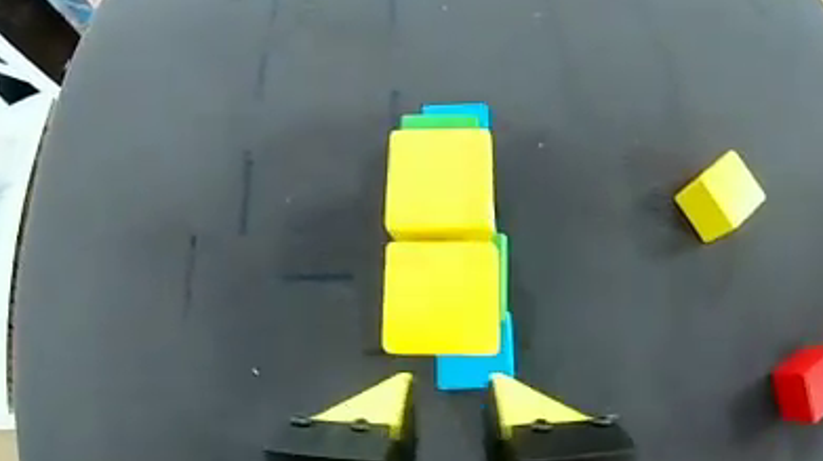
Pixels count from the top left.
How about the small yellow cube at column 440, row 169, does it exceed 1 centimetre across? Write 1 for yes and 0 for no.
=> 1
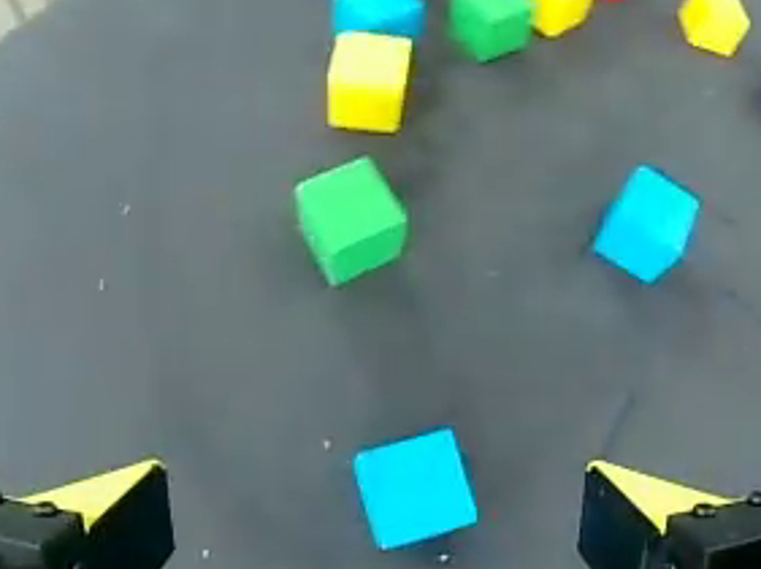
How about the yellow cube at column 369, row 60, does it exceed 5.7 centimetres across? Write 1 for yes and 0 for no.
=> 0
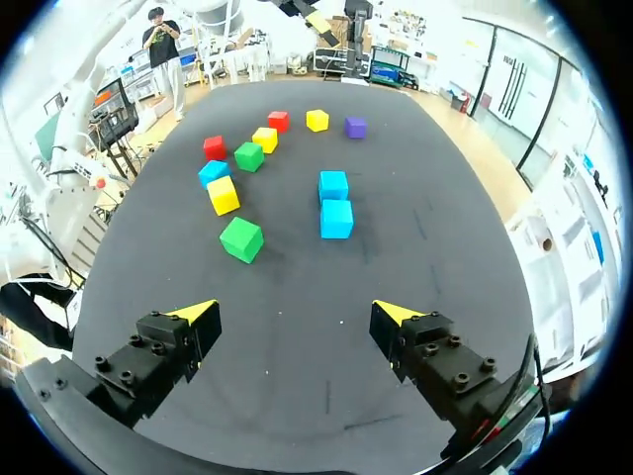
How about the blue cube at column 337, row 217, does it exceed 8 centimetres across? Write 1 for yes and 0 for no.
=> 0
